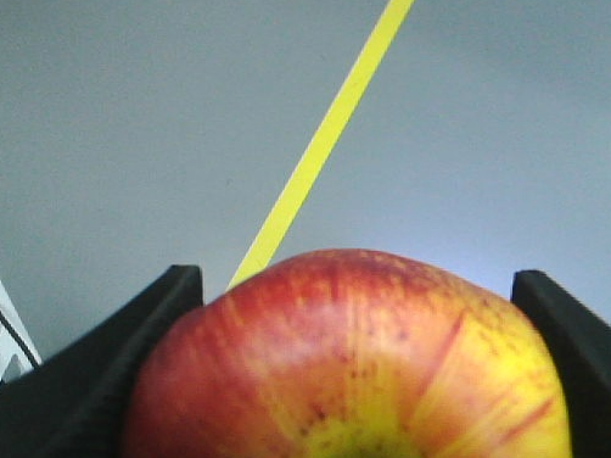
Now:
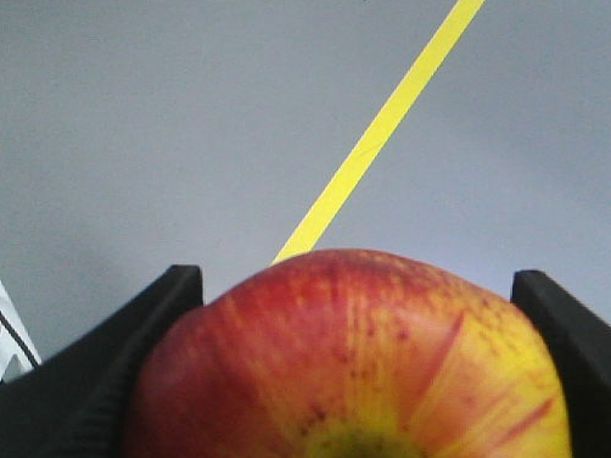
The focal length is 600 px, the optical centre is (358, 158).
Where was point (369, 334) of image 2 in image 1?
moved
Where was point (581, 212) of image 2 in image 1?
[559, 101]
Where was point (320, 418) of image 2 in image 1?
moved
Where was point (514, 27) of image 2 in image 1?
out of view
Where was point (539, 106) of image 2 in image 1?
[509, 19]
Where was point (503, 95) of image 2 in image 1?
[475, 15]
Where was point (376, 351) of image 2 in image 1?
moved
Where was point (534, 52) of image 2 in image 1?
out of view
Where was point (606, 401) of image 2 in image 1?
on the gripper
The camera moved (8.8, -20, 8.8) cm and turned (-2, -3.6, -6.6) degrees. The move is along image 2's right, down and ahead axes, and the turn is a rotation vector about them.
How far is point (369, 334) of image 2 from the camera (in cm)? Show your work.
Same point in image 1: it moved, so can't triangulate
Depth ≈ 8.6 cm
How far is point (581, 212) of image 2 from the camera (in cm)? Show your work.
Same point in image 1: (559, 101)
Lens distortion: small
With the camera's turn undone = (559, 101) rotated by (2, 3.6, 6.6) degrees = (609, 105)
Parallax in y = 105 - 212 = -107 px
Pixels from centre = 105 - 158 = -53 px
Depth = (focal length × move down - pixels from centre × move ahead) / parallax = (600 × (-20) - (-53) × 8.8) / (-107) = (-12000 - (-466.4)) / (-107) = -11533.6 / (-107) = 107.8 cm
